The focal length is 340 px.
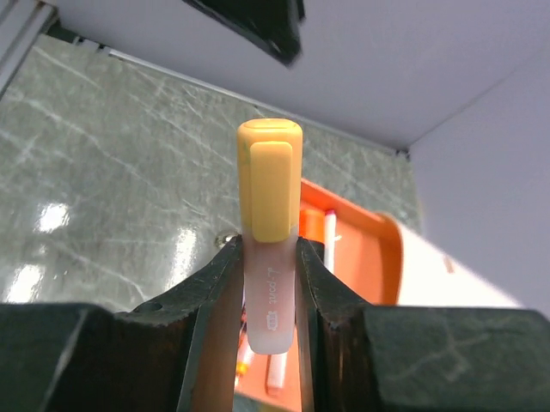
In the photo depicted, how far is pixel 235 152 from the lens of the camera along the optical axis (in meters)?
0.569

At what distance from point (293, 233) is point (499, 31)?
58.1 centimetres

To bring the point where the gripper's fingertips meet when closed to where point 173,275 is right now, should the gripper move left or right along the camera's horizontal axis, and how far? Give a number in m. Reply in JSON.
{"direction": "left", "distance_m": 0.134}

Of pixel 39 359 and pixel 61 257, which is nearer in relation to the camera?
pixel 39 359

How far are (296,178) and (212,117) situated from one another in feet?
1.551

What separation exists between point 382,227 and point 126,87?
43.5 cm

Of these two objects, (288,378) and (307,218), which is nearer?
(288,378)

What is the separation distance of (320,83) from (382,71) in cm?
11.2

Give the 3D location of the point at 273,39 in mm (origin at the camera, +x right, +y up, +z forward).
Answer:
(-4, 87, 179)

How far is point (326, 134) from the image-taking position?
65.8 centimetres

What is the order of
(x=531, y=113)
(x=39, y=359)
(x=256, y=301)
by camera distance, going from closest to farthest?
(x=39, y=359)
(x=256, y=301)
(x=531, y=113)

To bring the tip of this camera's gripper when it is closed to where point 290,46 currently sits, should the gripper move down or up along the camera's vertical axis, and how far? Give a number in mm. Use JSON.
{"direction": "up", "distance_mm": 103}

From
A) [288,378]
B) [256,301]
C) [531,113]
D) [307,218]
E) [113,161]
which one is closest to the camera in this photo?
[256,301]

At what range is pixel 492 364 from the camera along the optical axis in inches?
1.17

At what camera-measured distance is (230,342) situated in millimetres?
102

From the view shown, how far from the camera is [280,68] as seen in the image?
591mm

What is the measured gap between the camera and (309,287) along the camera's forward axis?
0.091 m

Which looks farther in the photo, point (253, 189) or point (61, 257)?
point (61, 257)

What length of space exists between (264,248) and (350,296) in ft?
0.192

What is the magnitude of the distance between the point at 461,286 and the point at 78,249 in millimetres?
412

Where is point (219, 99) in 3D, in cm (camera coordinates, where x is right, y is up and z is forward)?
(-10.7, 18.0, 58.3)

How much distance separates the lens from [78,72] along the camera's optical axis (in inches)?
19.45

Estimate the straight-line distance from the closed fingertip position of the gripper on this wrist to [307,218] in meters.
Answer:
0.175

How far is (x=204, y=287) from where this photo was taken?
0.090 meters

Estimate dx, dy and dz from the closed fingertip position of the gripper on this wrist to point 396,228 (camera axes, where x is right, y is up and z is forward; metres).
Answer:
(0.113, -0.004, 0.166)

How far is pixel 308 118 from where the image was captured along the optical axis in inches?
26.46

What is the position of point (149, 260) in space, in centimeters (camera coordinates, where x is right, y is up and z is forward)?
(-16.8, -7.2, 42.9)
